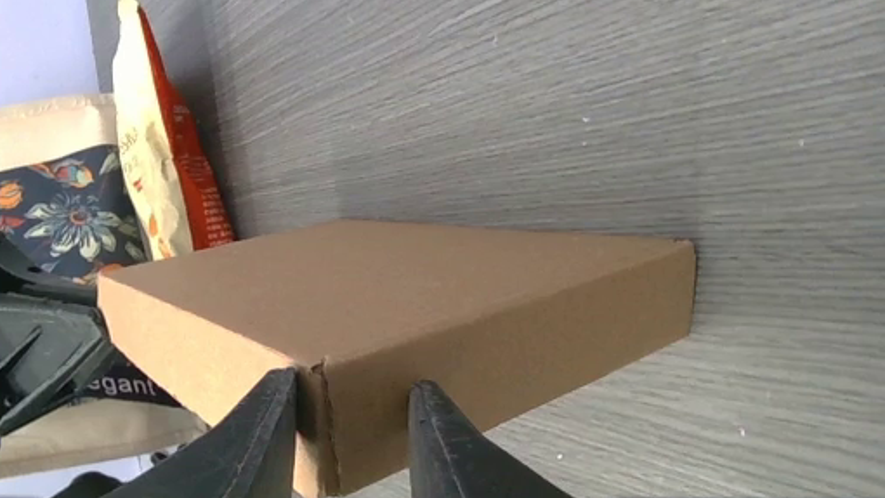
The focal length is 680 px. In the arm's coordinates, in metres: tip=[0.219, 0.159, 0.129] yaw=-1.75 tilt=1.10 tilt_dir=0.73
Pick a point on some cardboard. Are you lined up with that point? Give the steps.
Cardboard: pixel (511, 318)
Where the gripper would land if lowered vertically: (676, 303)
Error right in the picture ≈ 0.005 m (measured parallel to the ground, though from here the point appears left of the landing spot)
Error up in the picture ≈ 0.010 m (measured parallel to the ground, though from here the point appears below the landing spot)
Picture right, in the arm's axes = (cos(yaw), sin(yaw)) = (cos(-1.75), sin(-1.75)) = (-0.178, -0.984)
Picture up, in the arm's axes = (-sin(yaw), cos(yaw)) = (0.984, -0.178)
Move = error right × picture right + error up × picture up = 0.005 × (-0.178, -0.984) + 0.010 × (0.984, -0.178) = (0.009, -0.007) m
New position = tip + move = (0.219, 0.159) + (0.009, -0.007) = (0.228, 0.152) m
Length of the move = √(0.009² + (-0.007)²) = 0.011 m
Lined up (within 0.02 m)? 0.011 < 0.02, so yes
